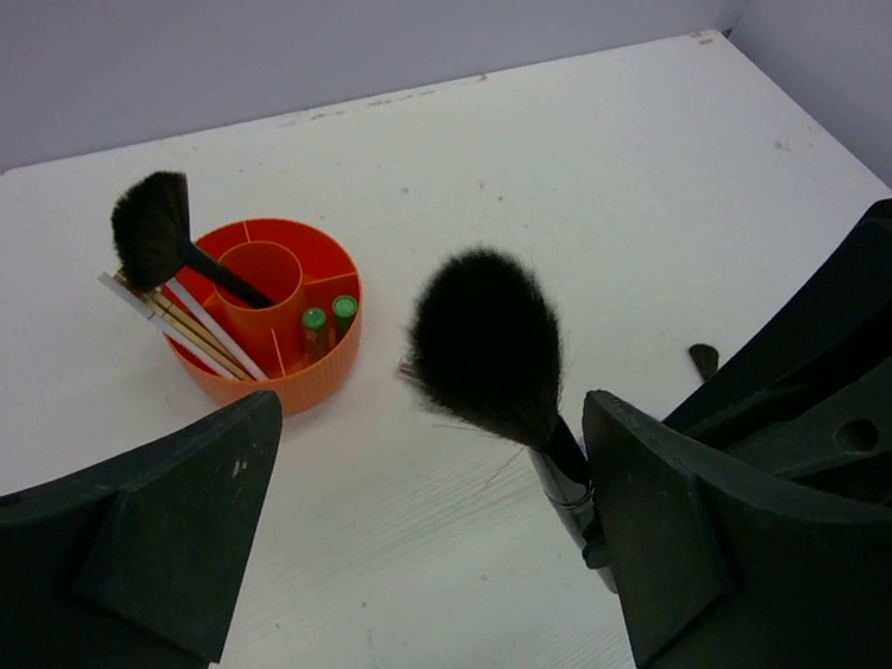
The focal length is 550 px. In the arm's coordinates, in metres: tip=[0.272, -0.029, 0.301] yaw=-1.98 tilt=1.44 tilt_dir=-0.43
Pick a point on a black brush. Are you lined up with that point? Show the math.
Black brush: pixel (149, 216)
Where the gripper would land, going straight down: (428, 401)
Offset right in the image: about -0.155 m
Offset up in the image: about 0.165 m
Image right, in the arm's axes = (cos(yaw), sin(yaw)) = (cos(-1.98), sin(-1.98)) = (-0.398, -0.917)
Image up, in the arm's axes = (-sin(yaw), cos(yaw)) = (0.917, -0.398)
Move = offset right * image right + offset up * image up = -0.155 * (-0.398, -0.917) + 0.165 * (0.917, -0.398) = (0.213, 0.076) m
Goal = tip + move = (0.272, -0.029) + (0.213, 0.076) = (0.485, 0.047) m
Length of the move = sqrt(0.213^2 + 0.076^2) = 0.226 m
Lined up (within 0.02 m)? 0.226 >= 0.02, so no
